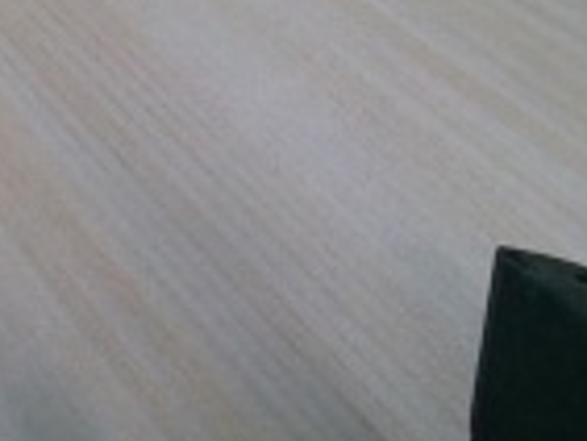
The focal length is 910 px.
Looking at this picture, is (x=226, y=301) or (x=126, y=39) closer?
(x=226, y=301)

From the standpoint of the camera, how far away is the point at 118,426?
0.387ft

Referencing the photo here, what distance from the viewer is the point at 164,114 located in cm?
14.4

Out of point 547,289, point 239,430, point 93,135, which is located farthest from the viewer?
point 93,135

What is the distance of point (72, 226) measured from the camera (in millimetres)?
132

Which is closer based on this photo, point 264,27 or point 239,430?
point 239,430

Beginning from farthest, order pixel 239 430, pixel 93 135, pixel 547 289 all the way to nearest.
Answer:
1. pixel 93 135
2. pixel 239 430
3. pixel 547 289

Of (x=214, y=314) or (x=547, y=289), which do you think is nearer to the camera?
(x=547, y=289)

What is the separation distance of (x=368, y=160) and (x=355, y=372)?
0.114ft

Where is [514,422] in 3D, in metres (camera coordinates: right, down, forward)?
(0.021, 0.020, 0.093)

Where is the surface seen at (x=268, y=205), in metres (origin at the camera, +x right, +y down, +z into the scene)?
(-0.004, -0.002, 0.137)

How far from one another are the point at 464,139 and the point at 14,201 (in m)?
0.07

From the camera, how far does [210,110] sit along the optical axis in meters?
0.14

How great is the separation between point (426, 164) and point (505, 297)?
5.2 cm

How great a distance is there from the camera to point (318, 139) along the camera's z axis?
14.4cm

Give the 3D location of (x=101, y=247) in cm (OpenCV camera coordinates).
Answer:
(-2.8, 0.4, 13.1)

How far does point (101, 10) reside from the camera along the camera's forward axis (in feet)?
0.51

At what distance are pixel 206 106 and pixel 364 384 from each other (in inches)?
2.01

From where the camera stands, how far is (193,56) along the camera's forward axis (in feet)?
0.49

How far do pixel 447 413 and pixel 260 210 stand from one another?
0.04 meters

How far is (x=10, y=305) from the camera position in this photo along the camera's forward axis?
0.12m

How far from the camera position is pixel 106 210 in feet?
0.44

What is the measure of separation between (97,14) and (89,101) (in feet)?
0.06
